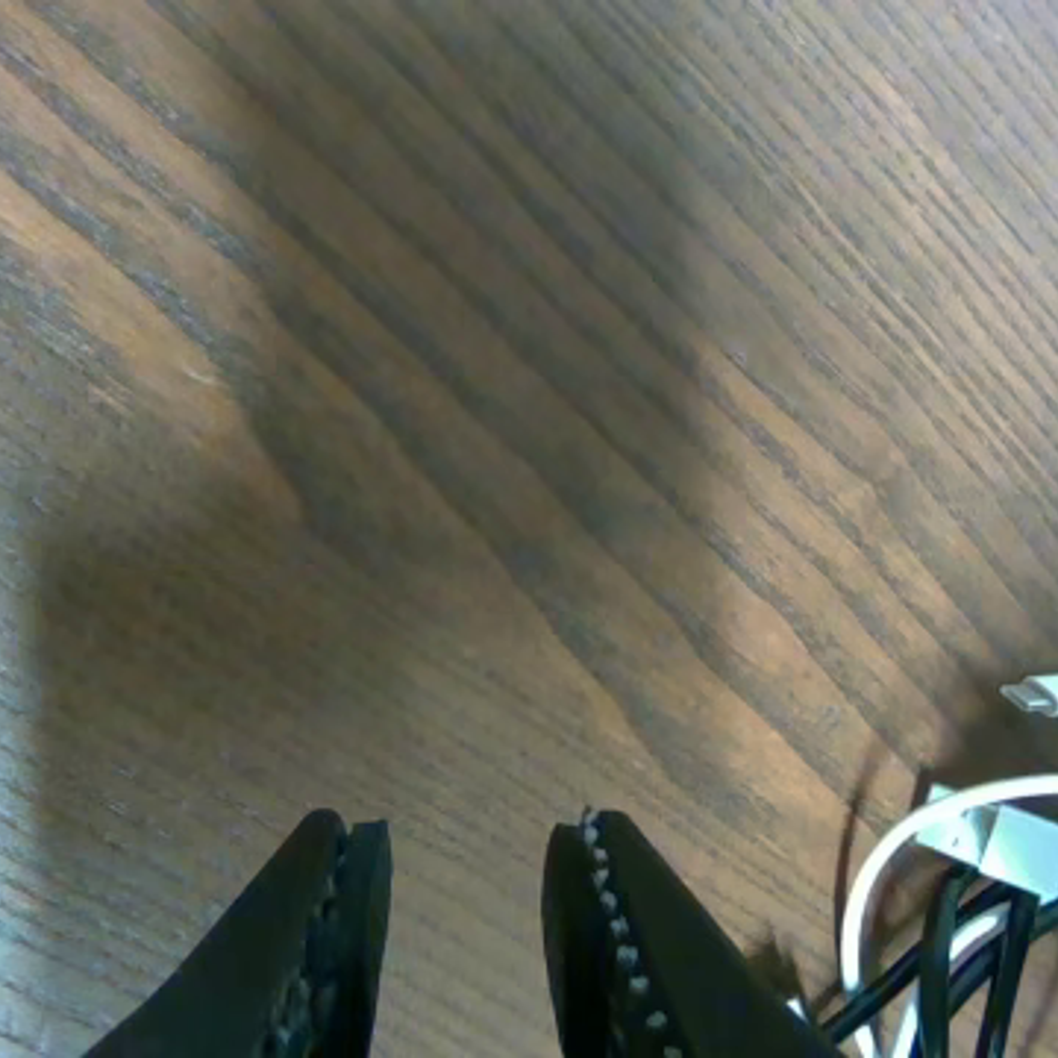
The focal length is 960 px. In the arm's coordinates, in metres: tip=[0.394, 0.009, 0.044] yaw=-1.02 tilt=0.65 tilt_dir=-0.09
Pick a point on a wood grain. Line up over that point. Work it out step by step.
Wood grain: pixel (454, 415)
Going straight down, the gripper lands at: (315, 765)
Error right in the image: about 0.021 m
Error up in the image: about 0.055 m
Image right, in the arm's axes = (cos(yaw), sin(yaw)) = (cos(-1.02), sin(-1.02)) = (0.523, -0.852)
Image up, in the arm's axes = (-sin(yaw), cos(yaw)) = (0.852, 0.523)
Move = error right * image right + error up * image up = 0.021 * (0.523, -0.852) + 0.055 * (0.852, 0.523) = (0.058, 0.011) m
Goal = tip + move = (0.394, 0.009) + (0.058, 0.011) = (0.452, 0.020) m
Distance to move = sqrt(0.058^2 + 0.011^2) = 0.059 m
Lined up already (within 0.02 m)? 0.059 >= 0.02, so no
